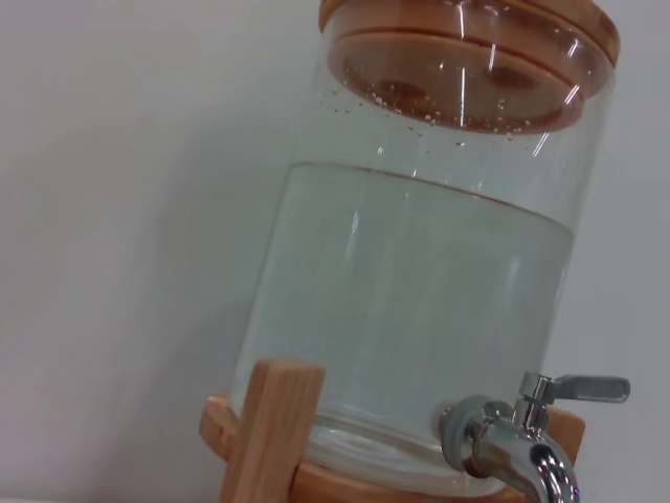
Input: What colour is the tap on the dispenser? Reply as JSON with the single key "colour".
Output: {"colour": "silver"}
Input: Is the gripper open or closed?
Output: Can't tell; no gripper is visible.
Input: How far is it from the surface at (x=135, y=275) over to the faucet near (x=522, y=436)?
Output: 10.6 inches
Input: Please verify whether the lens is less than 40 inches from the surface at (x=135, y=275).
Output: yes
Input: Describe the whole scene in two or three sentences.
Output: A clear cylindrical drink dispenser, partly filled with clear liquid, sits in a wooden stand in front of a plain pale wall. It has a wooden lid and a shiny metal tap near its base. The view is tilted, so the dispenser appears to lean.
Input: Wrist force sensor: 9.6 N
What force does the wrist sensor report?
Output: 9.6 N
